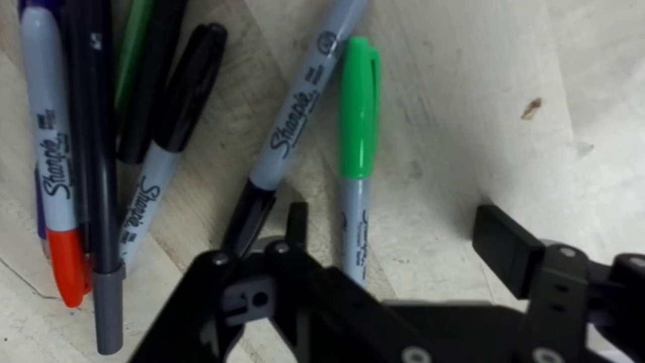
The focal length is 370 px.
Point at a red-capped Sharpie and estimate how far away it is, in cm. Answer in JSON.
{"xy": [50, 152], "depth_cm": 13.7}
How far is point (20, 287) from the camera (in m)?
0.196
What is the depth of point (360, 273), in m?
0.164
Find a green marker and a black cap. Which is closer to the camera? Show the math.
Green marker: at (359, 110), depth ~ 13.0 cm
Black cap: at (251, 217), depth ~ 15.4 cm
Depths: 13.0 < 15.4
Closer to the camera: green marker
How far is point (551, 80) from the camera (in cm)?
13.4
